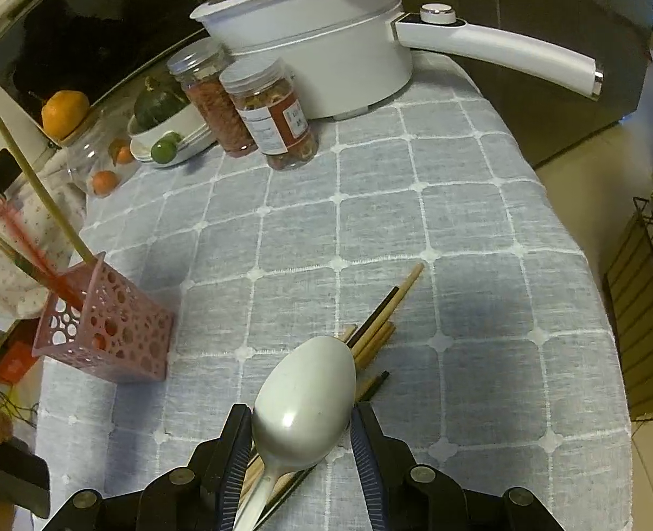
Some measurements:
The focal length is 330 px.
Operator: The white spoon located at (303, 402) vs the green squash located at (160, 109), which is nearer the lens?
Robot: The nearer one is the white spoon.
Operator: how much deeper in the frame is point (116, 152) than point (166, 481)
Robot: 0.388 m farther.
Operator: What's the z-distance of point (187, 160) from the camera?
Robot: I'd estimate 0.415 m.
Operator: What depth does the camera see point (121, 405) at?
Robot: 0.247 m from the camera.
